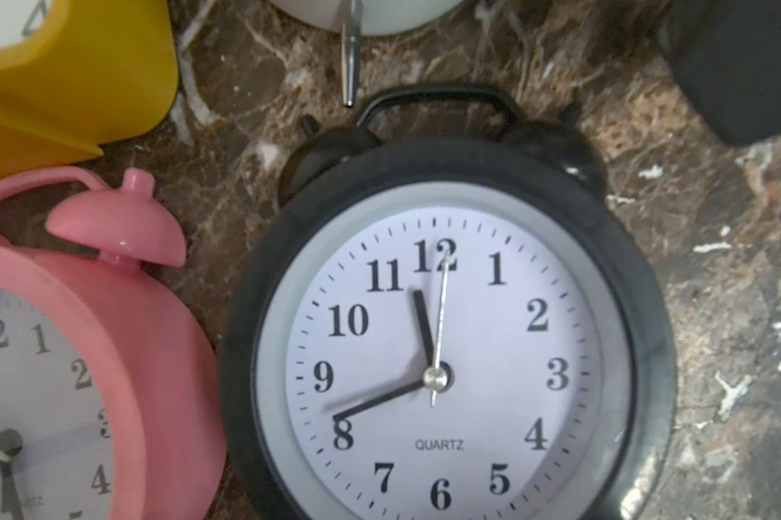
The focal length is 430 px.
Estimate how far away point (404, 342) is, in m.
0.111
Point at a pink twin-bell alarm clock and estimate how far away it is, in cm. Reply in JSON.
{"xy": [12, 447], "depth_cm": 12.0}
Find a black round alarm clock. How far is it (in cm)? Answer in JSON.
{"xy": [448, 347], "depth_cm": 11.0}
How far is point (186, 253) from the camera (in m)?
0.141
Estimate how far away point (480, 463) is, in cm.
11.0
